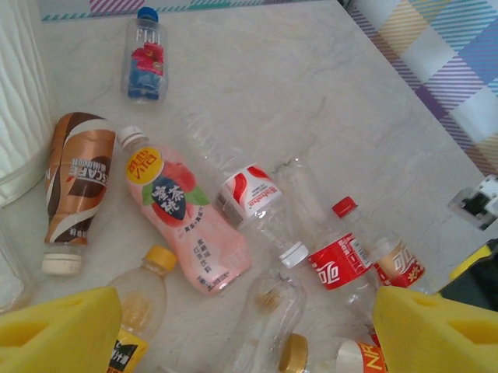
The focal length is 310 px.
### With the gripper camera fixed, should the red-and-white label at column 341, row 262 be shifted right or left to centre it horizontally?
left

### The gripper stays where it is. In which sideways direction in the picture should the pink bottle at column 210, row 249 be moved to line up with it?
right

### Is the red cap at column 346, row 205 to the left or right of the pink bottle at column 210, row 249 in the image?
right

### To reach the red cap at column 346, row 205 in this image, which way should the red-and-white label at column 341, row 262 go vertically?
up

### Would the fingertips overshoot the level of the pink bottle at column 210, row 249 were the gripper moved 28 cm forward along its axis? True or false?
true

